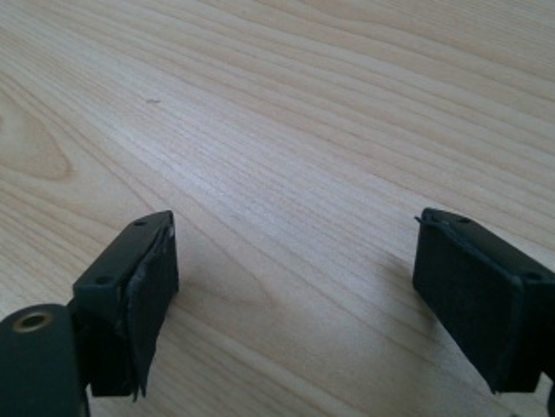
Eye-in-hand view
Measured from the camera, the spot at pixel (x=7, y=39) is 6.2 inches away.
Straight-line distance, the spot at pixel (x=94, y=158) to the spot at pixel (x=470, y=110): 5.5 inches.
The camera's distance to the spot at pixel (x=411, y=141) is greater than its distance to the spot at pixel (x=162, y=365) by 1.6 inches.
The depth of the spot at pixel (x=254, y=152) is 5.2 inches.
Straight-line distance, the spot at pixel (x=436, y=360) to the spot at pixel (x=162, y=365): 2.8 inches.
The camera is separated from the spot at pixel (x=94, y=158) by 5.0 inches.
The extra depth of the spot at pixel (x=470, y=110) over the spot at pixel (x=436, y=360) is 1.8 inches.
